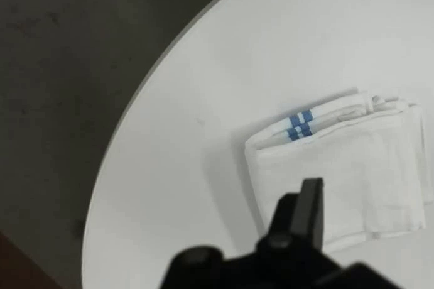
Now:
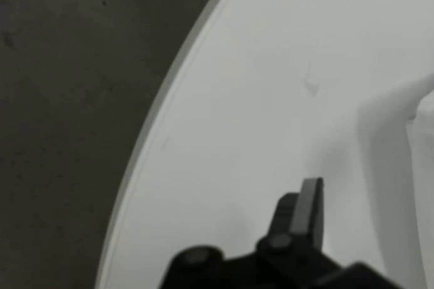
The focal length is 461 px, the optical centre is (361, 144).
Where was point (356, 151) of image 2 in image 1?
[231, 155]
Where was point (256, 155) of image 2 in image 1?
[171, 155]
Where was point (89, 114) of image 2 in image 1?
[114, 77]
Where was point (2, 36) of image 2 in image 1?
[50, 15]
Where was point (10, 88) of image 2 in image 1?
[56, 55]
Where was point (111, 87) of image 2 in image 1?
[131, 57]
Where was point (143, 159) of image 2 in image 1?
[110, 155]
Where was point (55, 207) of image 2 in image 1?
[88, 147]
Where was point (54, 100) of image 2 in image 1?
[88, 66]
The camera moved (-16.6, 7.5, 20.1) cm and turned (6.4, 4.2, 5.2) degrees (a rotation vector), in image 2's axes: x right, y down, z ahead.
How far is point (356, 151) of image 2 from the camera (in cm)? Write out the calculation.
In image 1: (231, 155)
Lens distortion: small
Corrected for the turn = (231, 155) rotated by (-6.4, -4.2, -5.2) degrees = (196, 221)
Parallax in x = 196 - 356 = -160 px
Pixels from centre = 196 - 361 = -165 px
Depth = (focal length * move right - pixels from centre * move ahead) / parallax = (461 * (-16.6) - (-165) * 20.1) / (-160) = (-7652.6 - (-3316.5)) / (-160) = -4336.1 / (-160) = 27.1 cm
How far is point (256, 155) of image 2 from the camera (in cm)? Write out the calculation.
In image 1: (171, 155)
Lens distortion: small
Corrected for the turn = (171, 155) rotated by (-6.4, -4.2, -5.2) degrees = (132, 228)
Parallax in x = 132 - 256 = -124 px
Pixels from centre = 132 - 361 = -229 px
Depth = (focal length * move right - pixels from centre * move ahead) / parallax = (461 * (-16.6) - (-229) * 20.1) / (-124) = (-7652.6 - (-4602.9)) / (-124) = -3049.7 / (-124) = 24.6 cm
